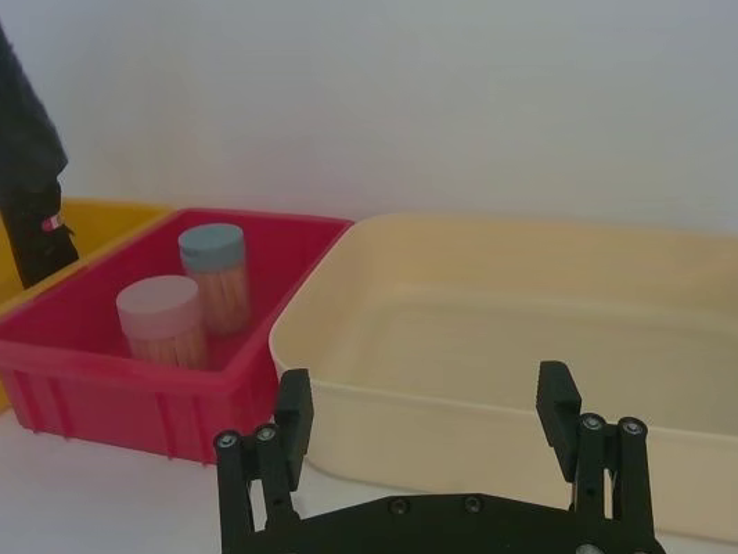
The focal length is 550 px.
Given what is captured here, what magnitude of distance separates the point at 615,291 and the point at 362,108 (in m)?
0.28

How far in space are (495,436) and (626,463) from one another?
0.13 m

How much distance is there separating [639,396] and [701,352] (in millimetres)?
86

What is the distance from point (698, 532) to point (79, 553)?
1.030ft

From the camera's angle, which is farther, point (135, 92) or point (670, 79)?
point (135, 92)

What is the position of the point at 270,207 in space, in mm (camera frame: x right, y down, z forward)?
(-102, -73, 575)

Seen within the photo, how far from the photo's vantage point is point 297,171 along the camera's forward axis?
548mm

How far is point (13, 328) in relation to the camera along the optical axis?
1.183 ft

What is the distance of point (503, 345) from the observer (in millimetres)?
435

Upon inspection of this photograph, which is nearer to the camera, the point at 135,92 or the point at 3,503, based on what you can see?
the point at 3,503

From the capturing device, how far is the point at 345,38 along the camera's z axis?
1.569ft

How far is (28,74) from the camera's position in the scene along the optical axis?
1.920ft

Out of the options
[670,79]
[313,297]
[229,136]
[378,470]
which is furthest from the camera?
[229,136]

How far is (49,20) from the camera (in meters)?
0.55

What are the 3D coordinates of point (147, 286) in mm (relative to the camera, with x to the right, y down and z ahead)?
(-144, 6, 365)

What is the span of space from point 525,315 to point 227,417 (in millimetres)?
276

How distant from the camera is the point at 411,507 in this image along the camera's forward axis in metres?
0.11

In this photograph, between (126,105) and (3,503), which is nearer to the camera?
(3,503)

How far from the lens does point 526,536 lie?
0.10m

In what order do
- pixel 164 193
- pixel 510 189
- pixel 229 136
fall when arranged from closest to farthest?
pixel 510 189 < pixel 229 136 < pixel 164 193

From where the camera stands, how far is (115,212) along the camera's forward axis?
1.791 ft

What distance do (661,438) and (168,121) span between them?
0.52 meters

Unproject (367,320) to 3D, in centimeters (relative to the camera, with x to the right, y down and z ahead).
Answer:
(-0.1, 3.7, 47.2)
